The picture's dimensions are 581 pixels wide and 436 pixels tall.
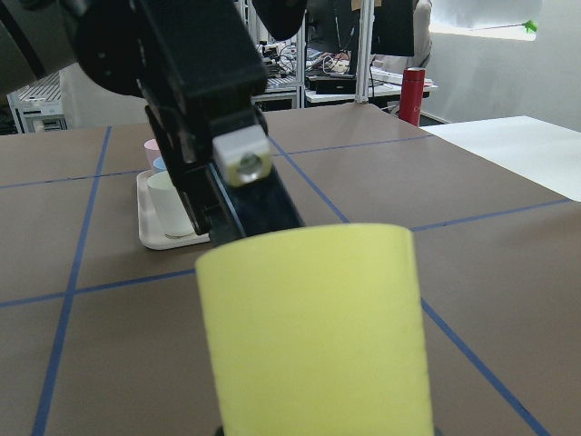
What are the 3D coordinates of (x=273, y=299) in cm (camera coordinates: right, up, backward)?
(-0.5, -2.2, -11.0)

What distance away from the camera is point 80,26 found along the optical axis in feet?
0.616

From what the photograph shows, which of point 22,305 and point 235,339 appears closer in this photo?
point 235,339

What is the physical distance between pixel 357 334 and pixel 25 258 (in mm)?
615

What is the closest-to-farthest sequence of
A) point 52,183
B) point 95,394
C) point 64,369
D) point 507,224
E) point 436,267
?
point 95,394
point 64,369
point 436,267
point 507,224
point 52,183

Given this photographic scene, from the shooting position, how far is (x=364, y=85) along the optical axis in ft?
4.390

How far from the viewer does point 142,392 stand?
38.4cm

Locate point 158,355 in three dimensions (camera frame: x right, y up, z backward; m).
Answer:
(-0.134, -0.140, -0.424)

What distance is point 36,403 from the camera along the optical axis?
37.4cm

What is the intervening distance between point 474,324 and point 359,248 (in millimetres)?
402

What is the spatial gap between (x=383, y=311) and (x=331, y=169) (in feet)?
2.517

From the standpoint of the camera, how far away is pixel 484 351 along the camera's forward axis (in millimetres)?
421

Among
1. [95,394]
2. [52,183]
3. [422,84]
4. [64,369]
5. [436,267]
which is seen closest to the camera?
[95,394]

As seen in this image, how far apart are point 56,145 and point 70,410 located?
842mm

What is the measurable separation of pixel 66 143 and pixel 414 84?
0.960m

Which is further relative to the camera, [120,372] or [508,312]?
[508,312]

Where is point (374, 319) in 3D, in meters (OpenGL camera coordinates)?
(0.023, -0.028, -0.115)

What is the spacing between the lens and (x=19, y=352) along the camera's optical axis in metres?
0.429

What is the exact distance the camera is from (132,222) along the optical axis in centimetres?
67.5

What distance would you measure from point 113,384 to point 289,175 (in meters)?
0.537

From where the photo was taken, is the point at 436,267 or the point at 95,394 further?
the point at 436,267

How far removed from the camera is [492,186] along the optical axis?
77.7 centimetres

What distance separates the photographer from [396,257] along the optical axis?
0.401 ft
